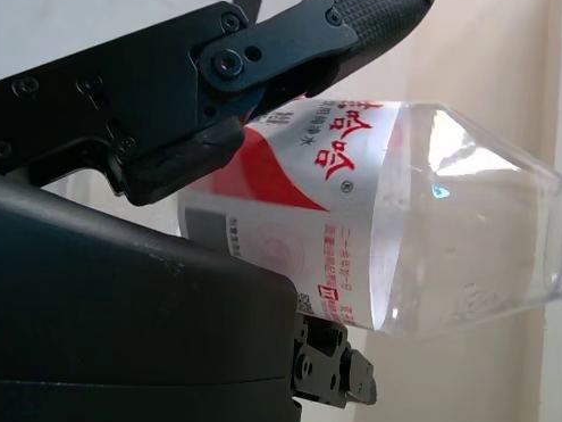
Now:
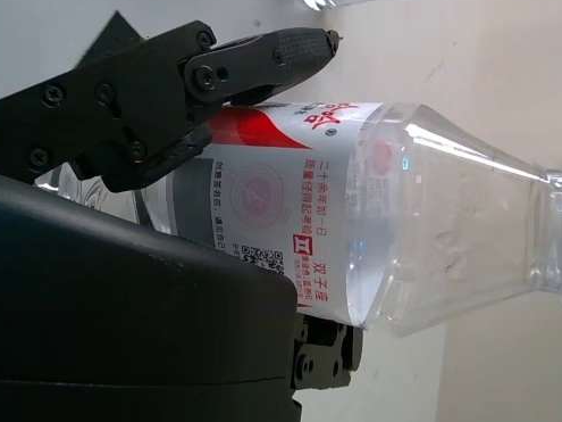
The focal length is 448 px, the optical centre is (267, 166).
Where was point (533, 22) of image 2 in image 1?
out of view
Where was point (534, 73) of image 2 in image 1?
out of view
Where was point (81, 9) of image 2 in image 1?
out of view
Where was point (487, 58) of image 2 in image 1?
out of view
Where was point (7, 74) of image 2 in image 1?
out of view
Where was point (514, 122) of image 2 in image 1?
out of view
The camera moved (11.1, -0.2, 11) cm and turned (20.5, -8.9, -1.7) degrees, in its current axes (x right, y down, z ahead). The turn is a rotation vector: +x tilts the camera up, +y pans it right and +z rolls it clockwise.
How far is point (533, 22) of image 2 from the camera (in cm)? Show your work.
In image 1: out of view, so can't triangulate
Estimated depth ≈ 73.5 cm
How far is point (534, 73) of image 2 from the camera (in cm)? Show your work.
In image 1: out of view, so can't triangulate
Estimated depth ≈ 71.3 cm
